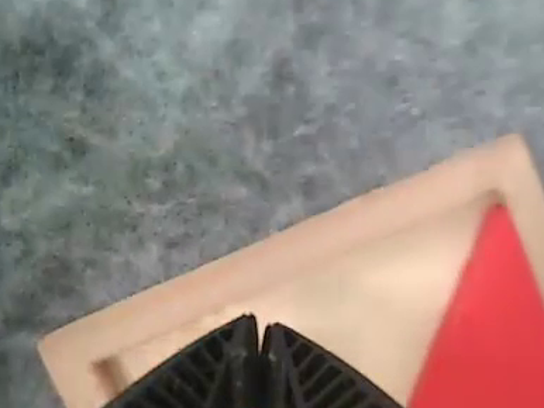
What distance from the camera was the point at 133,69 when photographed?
152mm

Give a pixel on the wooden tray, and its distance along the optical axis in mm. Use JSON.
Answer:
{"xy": [307, 239], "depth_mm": 153}

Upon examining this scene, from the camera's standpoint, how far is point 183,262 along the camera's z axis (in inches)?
6.09

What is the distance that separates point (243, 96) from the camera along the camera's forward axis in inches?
6.05

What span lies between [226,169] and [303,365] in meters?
0.059

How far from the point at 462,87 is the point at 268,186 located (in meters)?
0.053

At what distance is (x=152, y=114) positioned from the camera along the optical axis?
6.01 inches

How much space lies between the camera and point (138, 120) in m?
0.153

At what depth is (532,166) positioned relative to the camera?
15.3 centimetres

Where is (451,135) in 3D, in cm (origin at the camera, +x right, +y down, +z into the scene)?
(4.4, -1.7, 15.7)

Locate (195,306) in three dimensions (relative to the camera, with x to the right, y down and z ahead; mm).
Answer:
(-18, 24, 151)

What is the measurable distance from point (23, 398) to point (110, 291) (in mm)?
33

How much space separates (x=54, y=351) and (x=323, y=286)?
6.5cm

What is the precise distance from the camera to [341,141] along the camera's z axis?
156mm

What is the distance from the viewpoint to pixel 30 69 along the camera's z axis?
151 millimetres
